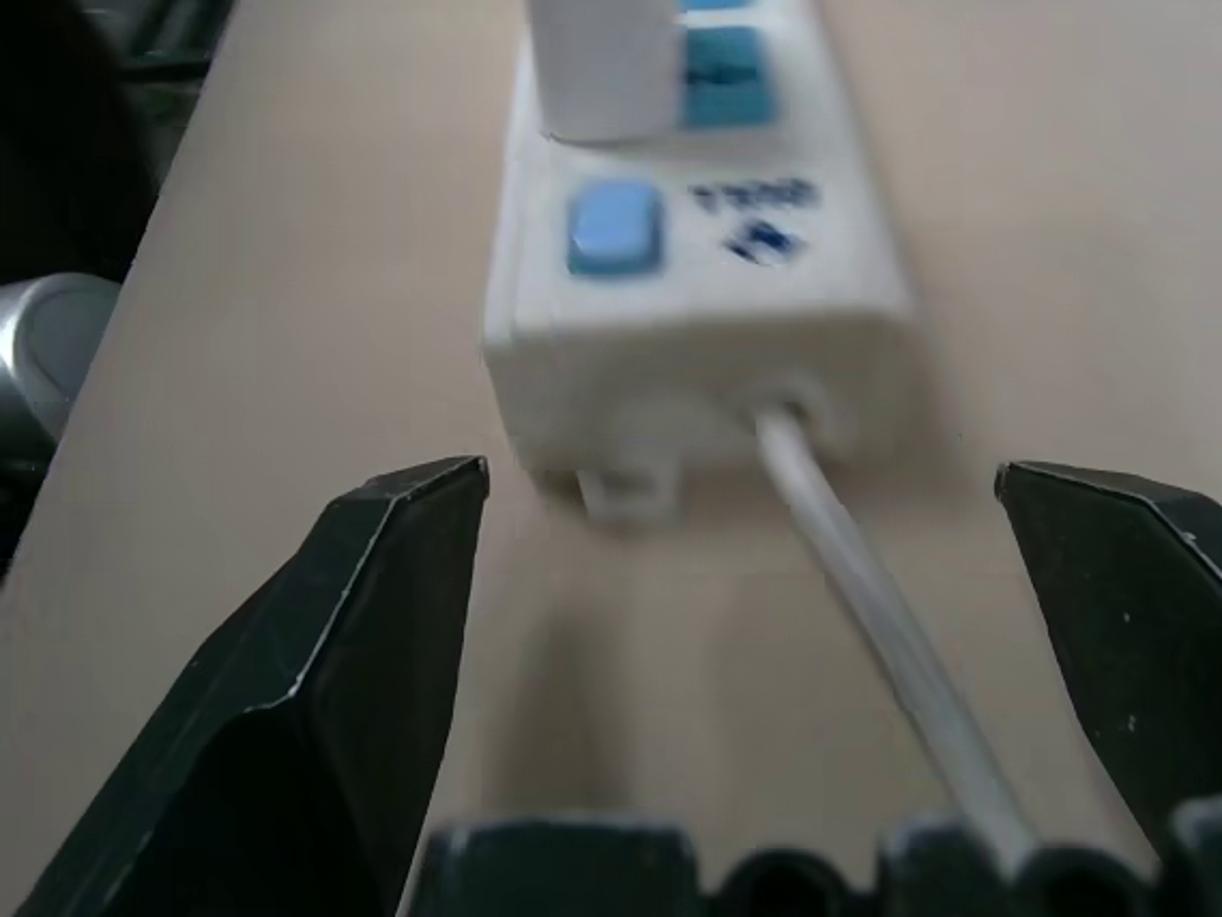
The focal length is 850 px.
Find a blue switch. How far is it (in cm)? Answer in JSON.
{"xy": [608, 224], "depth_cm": 11.9}
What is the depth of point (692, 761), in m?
0.111
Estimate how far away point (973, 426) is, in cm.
14.1
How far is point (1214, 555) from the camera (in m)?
0.070
